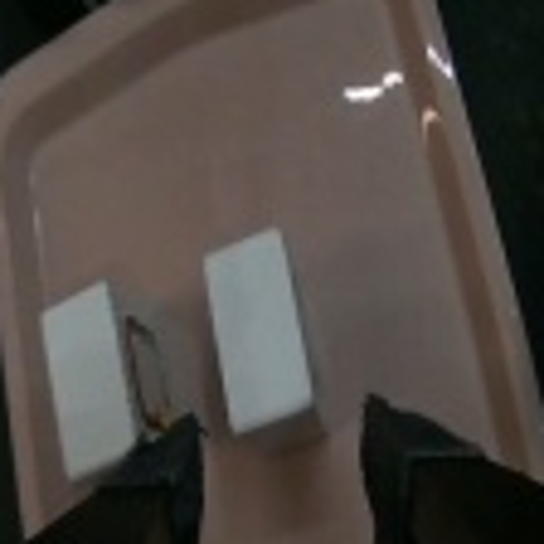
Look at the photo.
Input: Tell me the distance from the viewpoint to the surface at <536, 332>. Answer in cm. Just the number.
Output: 21.0
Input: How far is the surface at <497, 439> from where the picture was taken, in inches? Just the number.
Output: 8.0
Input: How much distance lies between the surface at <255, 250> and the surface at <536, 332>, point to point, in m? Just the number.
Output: 0.079
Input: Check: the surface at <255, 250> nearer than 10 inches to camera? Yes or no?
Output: Yes.
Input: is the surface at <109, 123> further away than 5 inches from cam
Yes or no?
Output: Yes.
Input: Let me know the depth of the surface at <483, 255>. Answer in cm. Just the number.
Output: 21.2
